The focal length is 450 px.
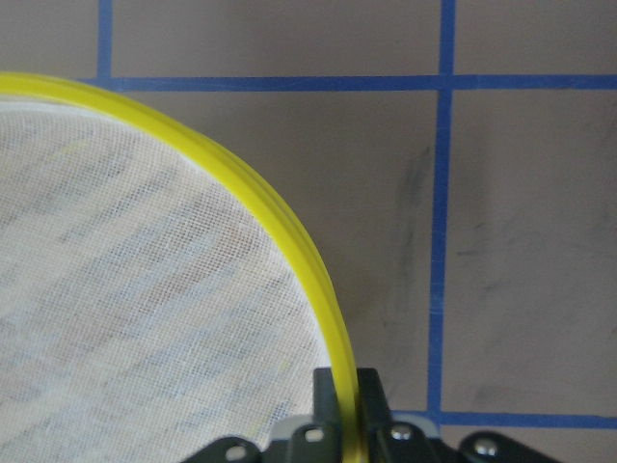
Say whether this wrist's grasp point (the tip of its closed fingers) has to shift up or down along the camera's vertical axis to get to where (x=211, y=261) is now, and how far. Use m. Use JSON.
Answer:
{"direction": "up", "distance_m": 0.048}

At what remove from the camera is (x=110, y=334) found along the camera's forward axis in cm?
17.2

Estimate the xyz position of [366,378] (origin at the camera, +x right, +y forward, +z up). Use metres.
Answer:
(0.017, 0.148, -0.050)

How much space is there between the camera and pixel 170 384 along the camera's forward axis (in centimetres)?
17.1

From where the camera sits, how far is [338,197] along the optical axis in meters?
0.292

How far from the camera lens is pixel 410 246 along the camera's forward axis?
0.291 meters

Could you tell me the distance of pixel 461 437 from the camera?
0.972 feet

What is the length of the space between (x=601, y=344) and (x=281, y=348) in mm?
236

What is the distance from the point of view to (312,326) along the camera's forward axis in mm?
158

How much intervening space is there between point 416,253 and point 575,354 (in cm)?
12.2

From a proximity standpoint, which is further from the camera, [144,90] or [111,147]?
[144,90]

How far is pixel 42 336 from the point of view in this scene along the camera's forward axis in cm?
17.2

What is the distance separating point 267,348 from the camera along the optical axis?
0.165 m

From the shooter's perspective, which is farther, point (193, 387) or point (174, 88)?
point (174, 88)

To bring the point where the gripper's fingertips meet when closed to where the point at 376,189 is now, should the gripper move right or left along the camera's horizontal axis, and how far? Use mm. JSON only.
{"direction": "right", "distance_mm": 30}

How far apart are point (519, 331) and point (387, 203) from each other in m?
0.120

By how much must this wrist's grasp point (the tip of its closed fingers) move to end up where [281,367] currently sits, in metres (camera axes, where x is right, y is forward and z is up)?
(-0.023, 0.005, 0.009)

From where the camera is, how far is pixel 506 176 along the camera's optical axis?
28.6 cm

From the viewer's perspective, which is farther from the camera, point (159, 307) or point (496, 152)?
point (496, 152)

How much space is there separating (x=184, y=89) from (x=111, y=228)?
0.158 metres

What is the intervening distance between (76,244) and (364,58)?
20.6cm

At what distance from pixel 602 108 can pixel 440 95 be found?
4.01 inches

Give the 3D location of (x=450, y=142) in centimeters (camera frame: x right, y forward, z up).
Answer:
(8.8, 28.6, 5.5)

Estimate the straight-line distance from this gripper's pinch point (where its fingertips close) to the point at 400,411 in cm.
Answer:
15.8

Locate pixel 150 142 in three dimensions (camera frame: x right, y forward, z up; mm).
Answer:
(-57, 156, 30)
